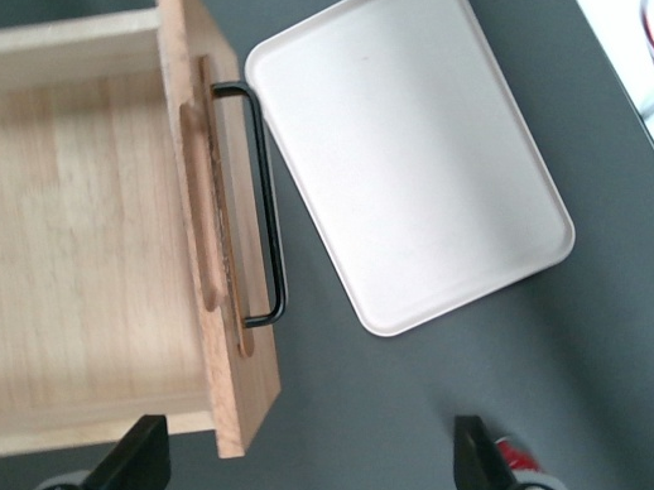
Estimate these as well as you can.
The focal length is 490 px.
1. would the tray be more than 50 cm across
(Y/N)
N
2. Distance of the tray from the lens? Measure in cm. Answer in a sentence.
The estimated depth of the tray from the camera is 58.3 cm.
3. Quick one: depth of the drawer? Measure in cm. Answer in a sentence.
The drawer has a depth from the camera of 39.9 cm.
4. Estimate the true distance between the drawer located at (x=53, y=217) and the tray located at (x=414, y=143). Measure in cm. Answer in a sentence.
As the crow flies, the drawer to the tray is 38.9 cm.
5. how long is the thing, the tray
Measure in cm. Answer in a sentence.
Taking its longest dimension, the tray measures about 39.5 cm.
